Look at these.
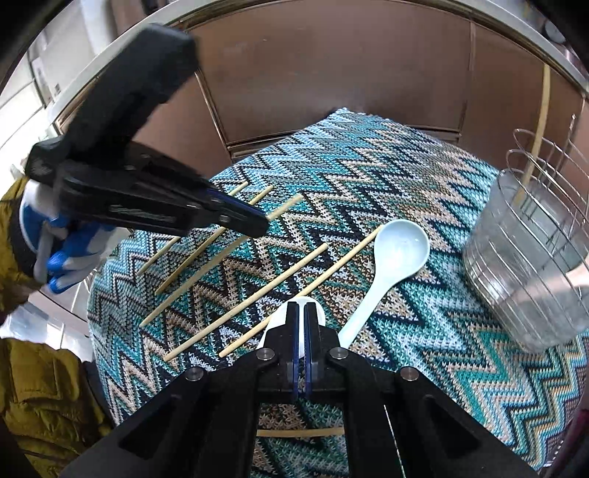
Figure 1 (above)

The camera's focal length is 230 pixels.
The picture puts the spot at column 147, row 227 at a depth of 88 mm.
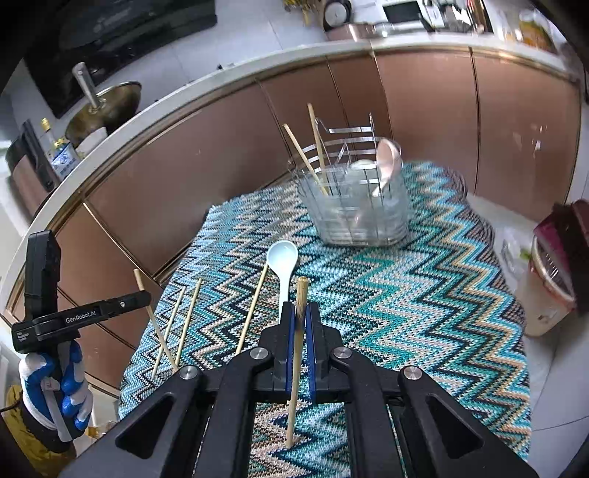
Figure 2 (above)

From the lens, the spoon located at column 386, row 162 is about 231 mm away.
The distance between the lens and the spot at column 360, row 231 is 299 mm.
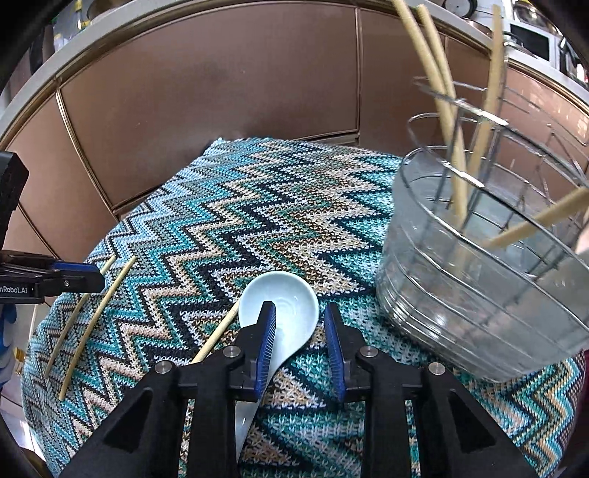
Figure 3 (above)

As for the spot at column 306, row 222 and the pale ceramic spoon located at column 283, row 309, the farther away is the spot at column 306, row 222.
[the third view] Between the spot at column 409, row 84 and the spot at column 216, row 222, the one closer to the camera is the spot at column 216, row 222.
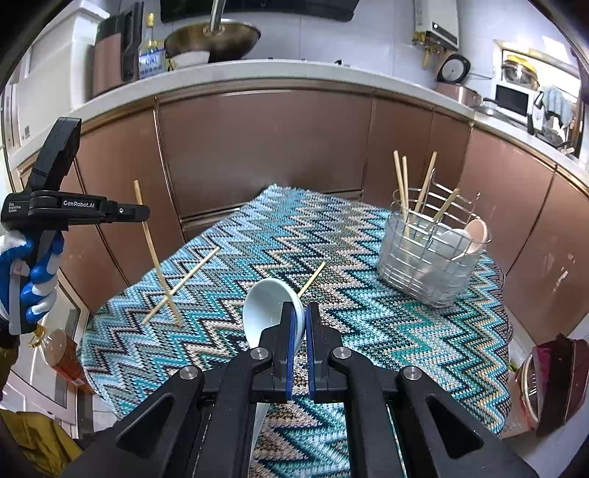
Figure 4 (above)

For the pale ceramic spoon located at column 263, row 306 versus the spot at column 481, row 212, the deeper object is the spot at column 481, row 212.
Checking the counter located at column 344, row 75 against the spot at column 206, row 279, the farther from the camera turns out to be the counter located at column 344, row 75.
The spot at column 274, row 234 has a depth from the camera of 427 mm.
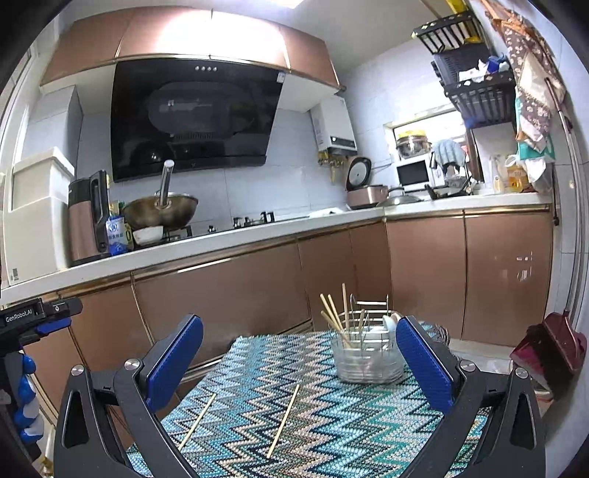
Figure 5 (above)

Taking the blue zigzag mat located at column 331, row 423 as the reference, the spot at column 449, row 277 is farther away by 626 mm.
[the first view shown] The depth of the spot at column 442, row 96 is 334 mm.
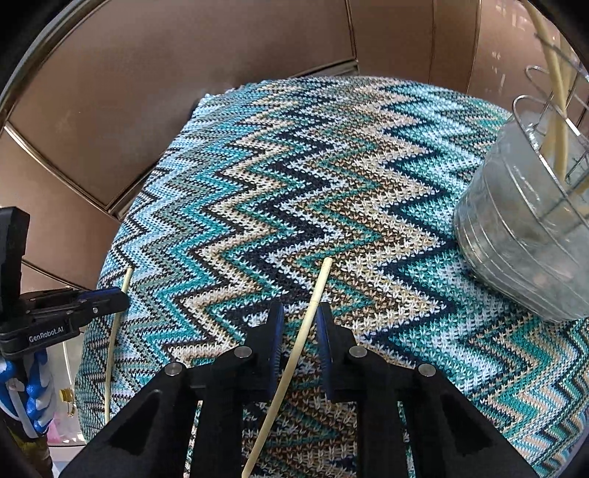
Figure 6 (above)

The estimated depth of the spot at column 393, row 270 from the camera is 128 mm.
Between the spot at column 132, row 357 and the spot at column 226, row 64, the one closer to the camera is the spot at column 132, row 357.
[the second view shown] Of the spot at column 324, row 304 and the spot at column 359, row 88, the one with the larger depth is the spot at column 359, row 88.
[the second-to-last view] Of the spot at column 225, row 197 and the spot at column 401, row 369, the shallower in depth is the spot at column 401, row 369.
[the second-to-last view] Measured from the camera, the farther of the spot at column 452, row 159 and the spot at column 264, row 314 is the spot at column 452, row 159.
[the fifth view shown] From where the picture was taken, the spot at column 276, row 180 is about 1423 mm away.
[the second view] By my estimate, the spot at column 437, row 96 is 625 mm from the camera.
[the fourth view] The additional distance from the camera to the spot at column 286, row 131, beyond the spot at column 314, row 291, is 193 mm.
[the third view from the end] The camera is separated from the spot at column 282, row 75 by 412 mm.
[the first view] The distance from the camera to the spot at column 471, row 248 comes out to 161 mm.
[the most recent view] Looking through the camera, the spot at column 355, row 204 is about 149 mm away.
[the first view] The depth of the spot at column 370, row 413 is 51 mm.
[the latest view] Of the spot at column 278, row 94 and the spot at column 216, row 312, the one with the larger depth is the spot at column 278, row 94.
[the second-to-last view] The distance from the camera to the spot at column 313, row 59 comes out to 1076 mm.
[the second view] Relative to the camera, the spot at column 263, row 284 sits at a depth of 338 mm.
